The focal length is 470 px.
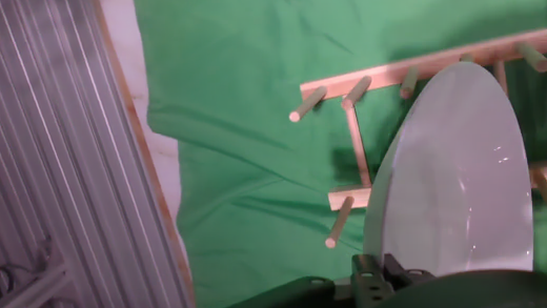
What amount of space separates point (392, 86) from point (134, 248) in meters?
0.38

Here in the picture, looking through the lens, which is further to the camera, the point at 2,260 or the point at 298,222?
the point at 2,260

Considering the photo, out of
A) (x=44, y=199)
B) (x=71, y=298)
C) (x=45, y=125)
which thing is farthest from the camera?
(x=71, y=298)

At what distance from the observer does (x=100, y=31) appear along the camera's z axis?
52.1 centimetres

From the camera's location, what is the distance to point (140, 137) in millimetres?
550

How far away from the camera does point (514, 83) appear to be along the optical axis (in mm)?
398

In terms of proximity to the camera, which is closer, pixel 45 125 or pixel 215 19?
pixel 215 19

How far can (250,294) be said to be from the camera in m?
0.57

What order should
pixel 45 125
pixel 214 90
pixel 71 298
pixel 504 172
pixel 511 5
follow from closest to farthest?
1. pixel 504 172
2. pixel 511 5
3. pixel 214 90
4. pixel 45 125
5. pixel 71 298

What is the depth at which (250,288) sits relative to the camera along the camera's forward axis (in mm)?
565

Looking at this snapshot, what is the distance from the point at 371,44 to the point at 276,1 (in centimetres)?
9.8

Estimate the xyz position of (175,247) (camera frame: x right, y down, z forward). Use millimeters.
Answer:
(-120, 115, 589)

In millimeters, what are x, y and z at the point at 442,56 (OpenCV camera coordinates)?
(142, -83, 397)

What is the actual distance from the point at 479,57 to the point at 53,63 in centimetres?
45.4

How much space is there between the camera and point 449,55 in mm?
395

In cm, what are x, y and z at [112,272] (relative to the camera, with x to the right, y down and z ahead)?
(-21.2, 15.7, 63.8)

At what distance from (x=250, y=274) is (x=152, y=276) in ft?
0.47

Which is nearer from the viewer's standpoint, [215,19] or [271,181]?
[215,19]

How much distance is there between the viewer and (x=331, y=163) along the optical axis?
47.5 centimetres

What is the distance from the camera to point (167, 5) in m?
0.48

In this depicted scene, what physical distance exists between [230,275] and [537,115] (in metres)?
0.37

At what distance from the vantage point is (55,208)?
2.075ft

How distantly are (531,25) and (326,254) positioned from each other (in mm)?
294
